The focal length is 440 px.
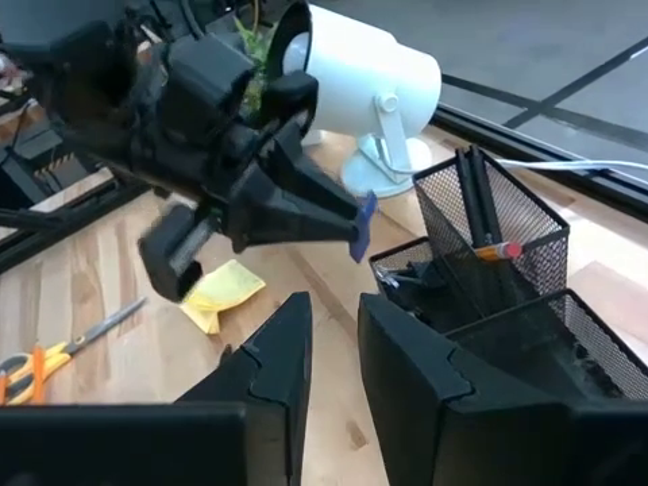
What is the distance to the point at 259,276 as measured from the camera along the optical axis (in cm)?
44.9

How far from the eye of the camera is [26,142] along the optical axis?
1472mm

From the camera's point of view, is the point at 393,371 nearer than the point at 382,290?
Yes

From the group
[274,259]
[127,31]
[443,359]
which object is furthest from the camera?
[274,259]

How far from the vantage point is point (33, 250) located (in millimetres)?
635

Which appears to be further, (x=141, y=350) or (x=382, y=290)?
(x=141, y=350)

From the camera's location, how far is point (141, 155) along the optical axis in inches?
10.88

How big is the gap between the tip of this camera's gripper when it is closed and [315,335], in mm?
269

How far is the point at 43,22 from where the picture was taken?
214 millimetres

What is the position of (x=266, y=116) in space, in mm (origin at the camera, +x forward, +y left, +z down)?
(310, 41, -90)

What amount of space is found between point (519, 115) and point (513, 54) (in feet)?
2.005

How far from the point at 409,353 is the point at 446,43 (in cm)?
303.1

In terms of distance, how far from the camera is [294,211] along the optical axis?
26.2 centimetres

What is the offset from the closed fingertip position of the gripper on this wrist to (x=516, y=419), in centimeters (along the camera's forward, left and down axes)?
(-6.2, -1.6, 0.1)

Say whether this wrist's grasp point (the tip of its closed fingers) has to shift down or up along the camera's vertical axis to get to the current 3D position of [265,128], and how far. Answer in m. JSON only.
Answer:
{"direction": "up", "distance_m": 0.095}

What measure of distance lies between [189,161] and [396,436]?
22.3cm

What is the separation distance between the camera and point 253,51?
502 mm

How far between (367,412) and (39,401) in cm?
32.8

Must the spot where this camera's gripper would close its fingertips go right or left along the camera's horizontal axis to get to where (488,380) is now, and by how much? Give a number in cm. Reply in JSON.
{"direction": "right", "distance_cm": 2.0}

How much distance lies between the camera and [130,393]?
388 mm

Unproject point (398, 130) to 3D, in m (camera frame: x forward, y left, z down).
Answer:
(0.417, -0.070, -0.107)

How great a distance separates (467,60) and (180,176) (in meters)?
2.584

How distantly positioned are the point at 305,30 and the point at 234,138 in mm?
195

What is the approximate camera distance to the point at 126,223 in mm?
618

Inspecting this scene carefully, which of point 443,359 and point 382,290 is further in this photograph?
point 382,290

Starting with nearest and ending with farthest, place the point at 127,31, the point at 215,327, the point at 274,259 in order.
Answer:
the point at 127,31, the point at 215,327, the point at 274,259

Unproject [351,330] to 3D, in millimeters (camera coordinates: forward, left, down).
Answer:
(365, -22, 72)
